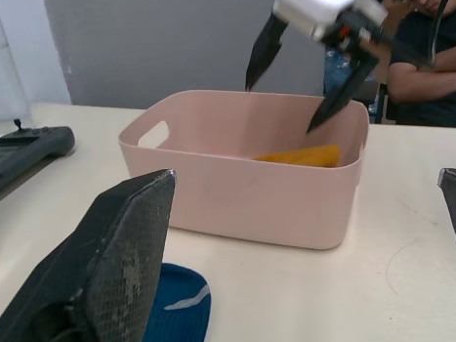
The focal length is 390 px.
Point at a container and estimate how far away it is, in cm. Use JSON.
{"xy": [245, 127], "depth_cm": 48.0}
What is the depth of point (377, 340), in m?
0.273
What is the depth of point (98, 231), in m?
0.066
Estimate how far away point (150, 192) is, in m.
0.083
